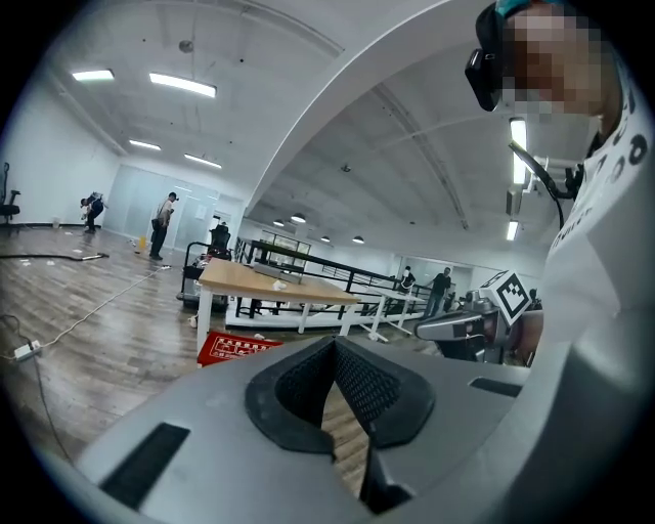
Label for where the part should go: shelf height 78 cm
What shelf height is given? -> The given shelf height is 78 cm.
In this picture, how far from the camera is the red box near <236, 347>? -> Around 56 centimetres.
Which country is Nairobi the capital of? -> Nairobi is the capital of Kenya.
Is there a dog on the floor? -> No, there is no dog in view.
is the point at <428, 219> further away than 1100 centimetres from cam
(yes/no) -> No.
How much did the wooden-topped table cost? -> Can't tell from the photo.
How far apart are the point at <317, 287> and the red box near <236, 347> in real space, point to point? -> Around 87 centimetres.
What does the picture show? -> A fisheye view from a gripper shows a large white room with a wood-look floor, a table, railings and several people.
